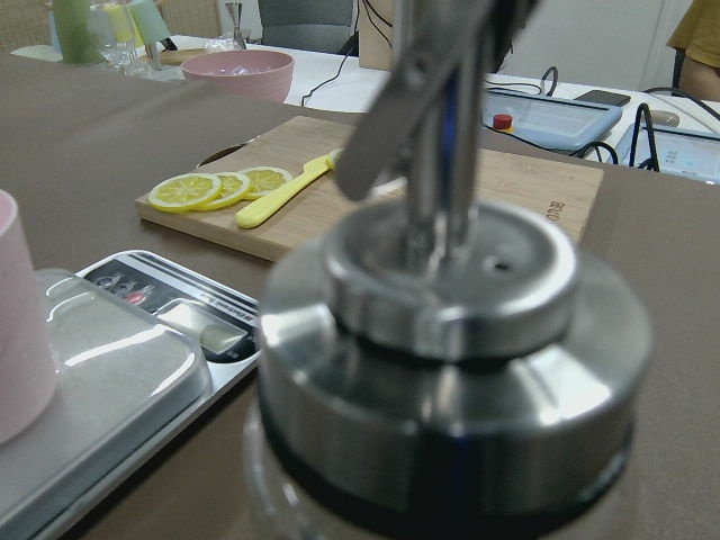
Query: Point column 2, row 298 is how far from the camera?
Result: 17.4 cm.
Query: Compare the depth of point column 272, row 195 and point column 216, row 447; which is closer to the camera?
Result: Point column 216, row 447.
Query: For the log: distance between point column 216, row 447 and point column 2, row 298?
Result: 11.6 cm.
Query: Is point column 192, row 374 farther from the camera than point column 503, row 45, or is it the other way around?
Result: Point column 192, row 374.
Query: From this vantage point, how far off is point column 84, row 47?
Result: 94.4 cm.
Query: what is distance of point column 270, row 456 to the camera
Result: 18.2 cm.
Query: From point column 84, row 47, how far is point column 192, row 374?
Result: 94.0 cm.
